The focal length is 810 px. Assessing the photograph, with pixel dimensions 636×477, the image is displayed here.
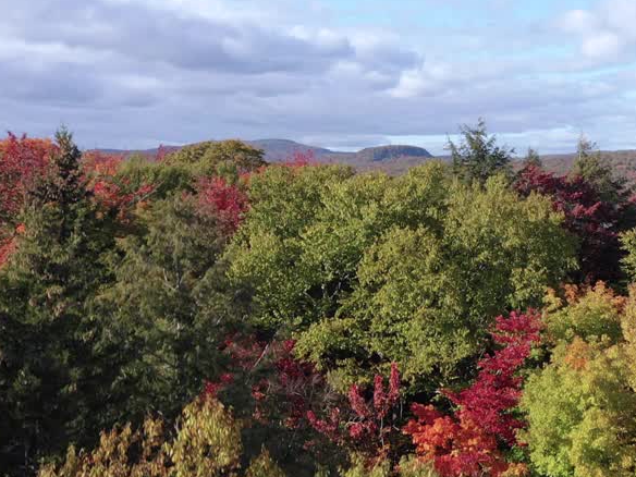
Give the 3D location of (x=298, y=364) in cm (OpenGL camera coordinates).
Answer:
(-67, -515, -3439)

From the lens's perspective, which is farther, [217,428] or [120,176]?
[120,176]

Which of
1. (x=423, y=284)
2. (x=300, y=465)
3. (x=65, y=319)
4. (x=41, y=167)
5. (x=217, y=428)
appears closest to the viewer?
(x=217, y=428)

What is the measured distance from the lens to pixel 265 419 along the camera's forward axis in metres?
20.7

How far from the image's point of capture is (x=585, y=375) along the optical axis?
22.1 meters

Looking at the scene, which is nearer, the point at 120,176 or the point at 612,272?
the point at 612,272

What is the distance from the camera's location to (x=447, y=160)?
6733cm

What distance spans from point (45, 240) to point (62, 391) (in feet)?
17.2

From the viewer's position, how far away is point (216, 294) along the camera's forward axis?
78.8ft

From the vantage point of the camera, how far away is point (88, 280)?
27.7 m

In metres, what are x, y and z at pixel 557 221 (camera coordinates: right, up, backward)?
(11.42, 0.77, -37.76)

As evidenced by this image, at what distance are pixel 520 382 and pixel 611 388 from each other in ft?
27.0

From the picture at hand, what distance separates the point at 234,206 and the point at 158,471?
3148 cm

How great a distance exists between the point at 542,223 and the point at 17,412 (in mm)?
24675

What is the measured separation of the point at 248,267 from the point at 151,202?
13212 millimetres

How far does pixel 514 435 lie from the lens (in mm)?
28731

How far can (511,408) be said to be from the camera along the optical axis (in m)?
27.9

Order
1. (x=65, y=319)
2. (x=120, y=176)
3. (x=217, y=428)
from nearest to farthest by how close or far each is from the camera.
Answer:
1. (x=217, y=428)
2. (x=65, y=319)
3. (x=120, y=176)

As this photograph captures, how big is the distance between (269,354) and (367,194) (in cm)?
1337

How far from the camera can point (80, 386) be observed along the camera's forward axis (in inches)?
855

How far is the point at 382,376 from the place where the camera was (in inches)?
1341

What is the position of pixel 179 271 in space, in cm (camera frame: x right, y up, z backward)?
(-414, -99, -2616)

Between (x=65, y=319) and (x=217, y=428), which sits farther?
(x=65, y=319)
